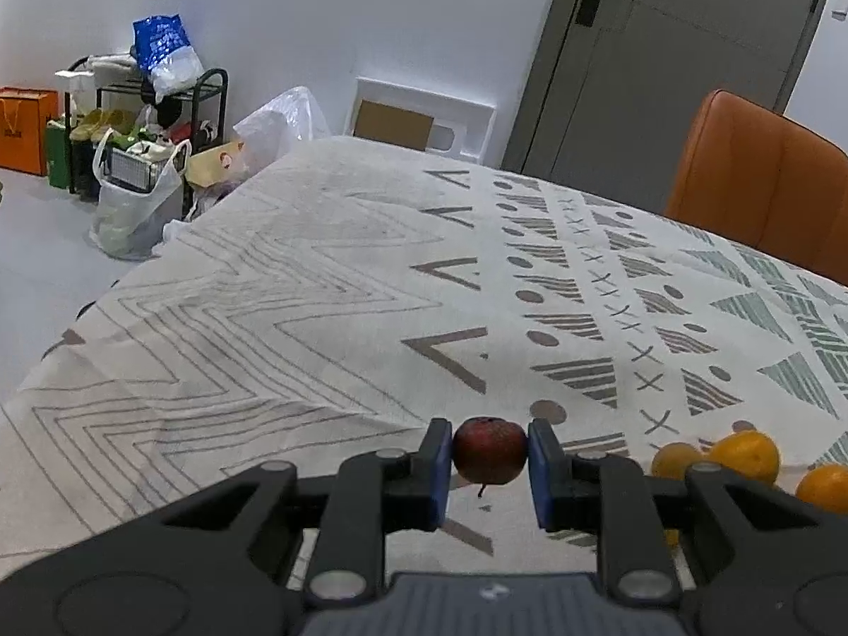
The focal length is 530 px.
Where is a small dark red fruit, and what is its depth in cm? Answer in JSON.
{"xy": [489, 450], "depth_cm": 12.9}
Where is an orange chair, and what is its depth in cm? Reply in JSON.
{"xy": [774, 189], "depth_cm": 79.7}
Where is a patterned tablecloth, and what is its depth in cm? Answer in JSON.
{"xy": [329, 295], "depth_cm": 27.2}
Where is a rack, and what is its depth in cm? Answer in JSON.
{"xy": [201, 91], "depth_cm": 143.2}
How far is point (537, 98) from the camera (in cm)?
159.5
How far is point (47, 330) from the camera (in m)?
1.02
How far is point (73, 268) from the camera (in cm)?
122.4
